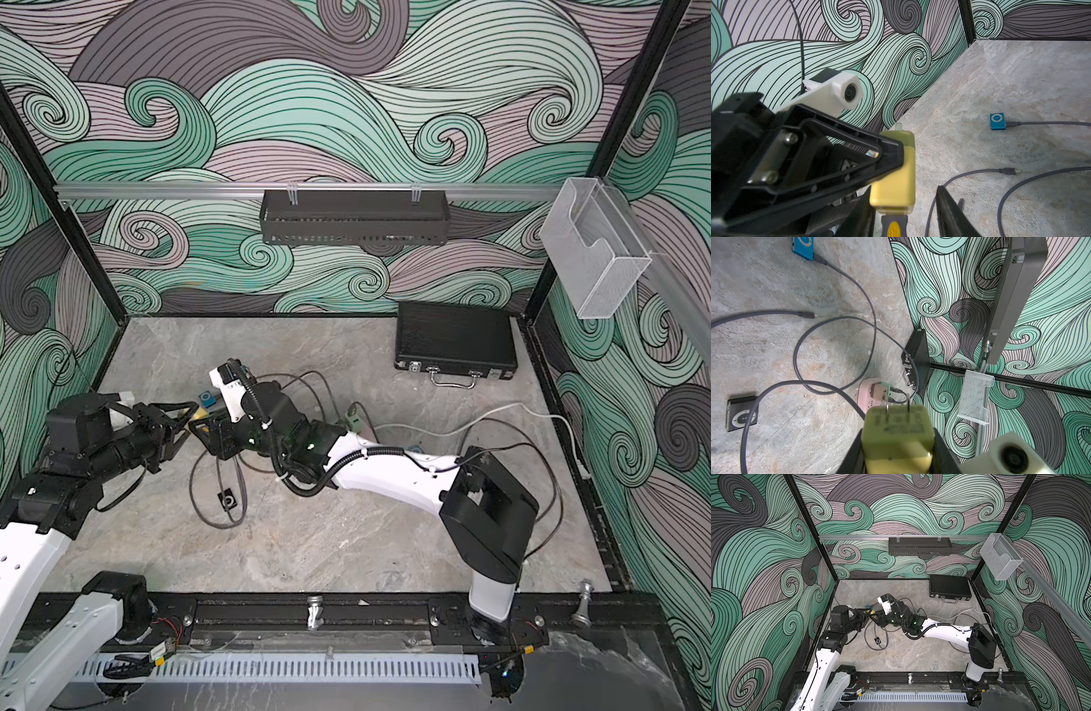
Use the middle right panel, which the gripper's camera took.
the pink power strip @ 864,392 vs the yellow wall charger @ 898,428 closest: the yellow wall charger
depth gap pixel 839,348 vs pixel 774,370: 0.107 meters
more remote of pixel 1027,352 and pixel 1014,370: pixel 1014,370
